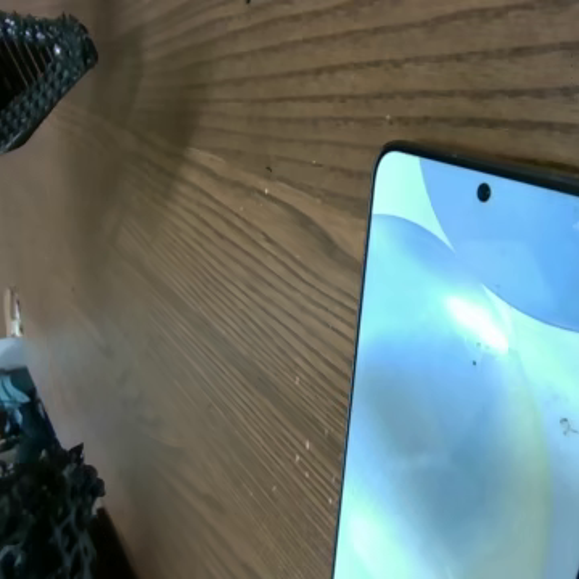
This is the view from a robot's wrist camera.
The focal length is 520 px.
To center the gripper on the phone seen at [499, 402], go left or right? right
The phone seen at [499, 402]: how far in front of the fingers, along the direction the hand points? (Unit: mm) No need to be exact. 8 mm
